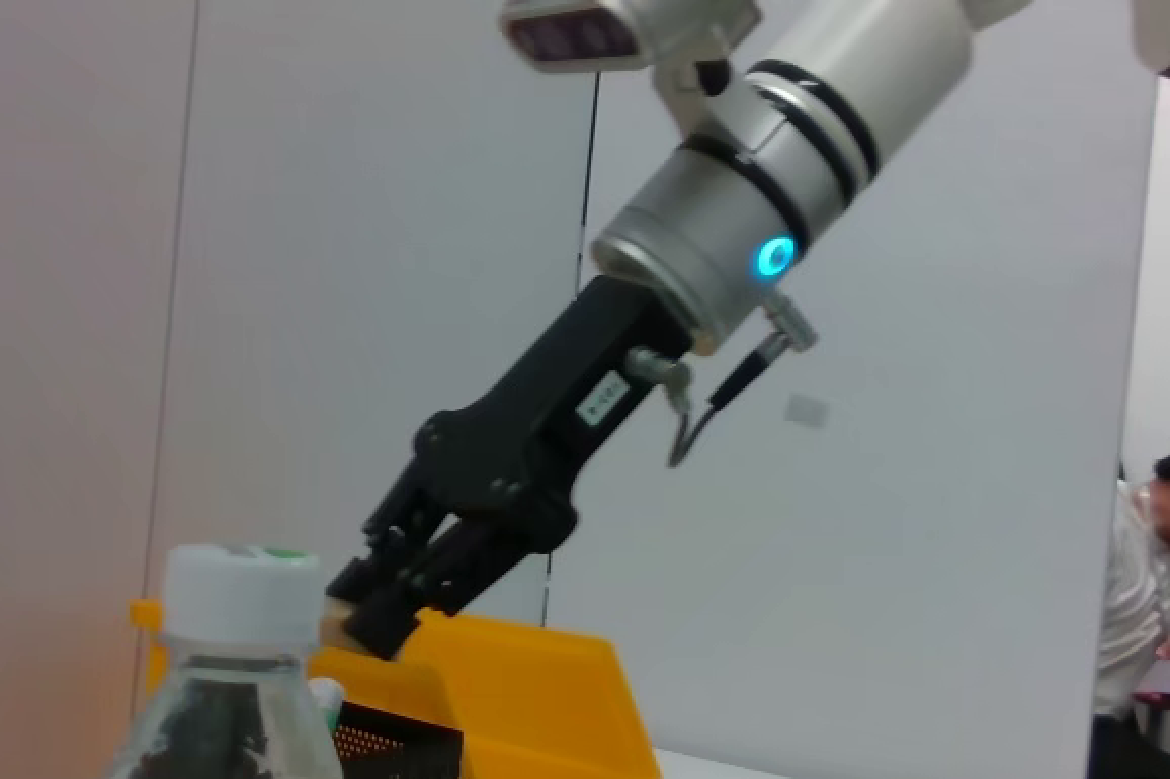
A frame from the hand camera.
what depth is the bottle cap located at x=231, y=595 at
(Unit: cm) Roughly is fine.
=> about 24 cm
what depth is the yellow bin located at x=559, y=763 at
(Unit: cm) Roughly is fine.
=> about 60 cm
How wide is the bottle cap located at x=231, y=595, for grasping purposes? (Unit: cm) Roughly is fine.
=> about 2 cm
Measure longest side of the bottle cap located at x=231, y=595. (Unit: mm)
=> about 31 mm
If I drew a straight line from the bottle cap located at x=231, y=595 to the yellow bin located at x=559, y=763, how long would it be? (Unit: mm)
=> about 385 mm
